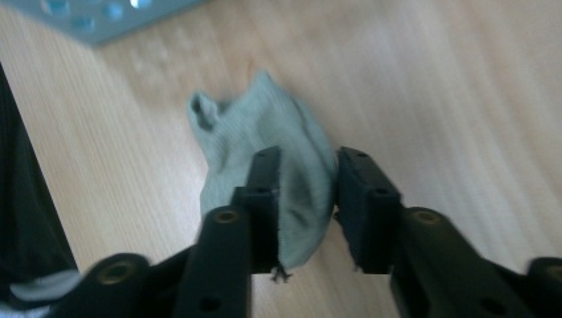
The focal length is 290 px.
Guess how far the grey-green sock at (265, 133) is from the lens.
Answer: roughly 4.8 in
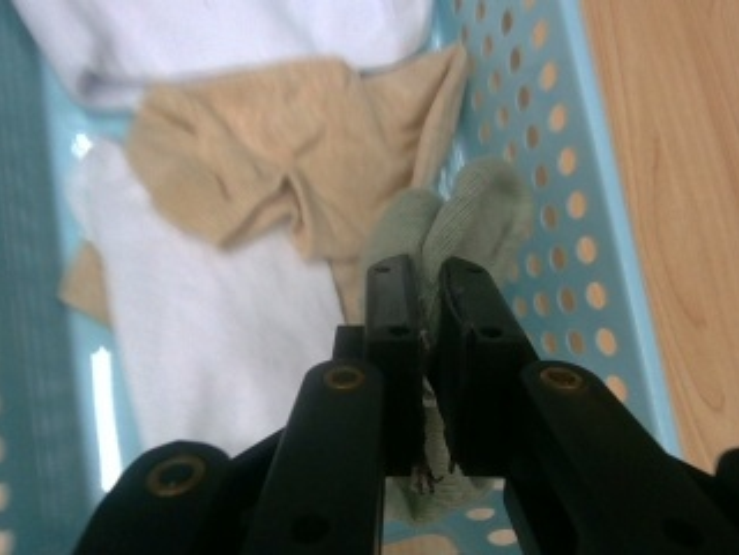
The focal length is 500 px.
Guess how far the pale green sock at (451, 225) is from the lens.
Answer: roughly 4.6 in
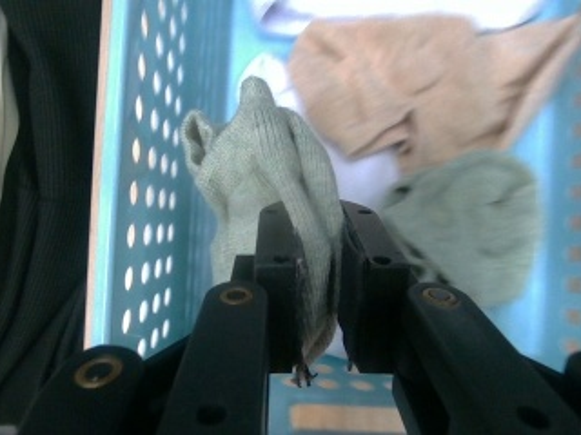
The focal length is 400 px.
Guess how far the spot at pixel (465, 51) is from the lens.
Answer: roughly 7.6 in
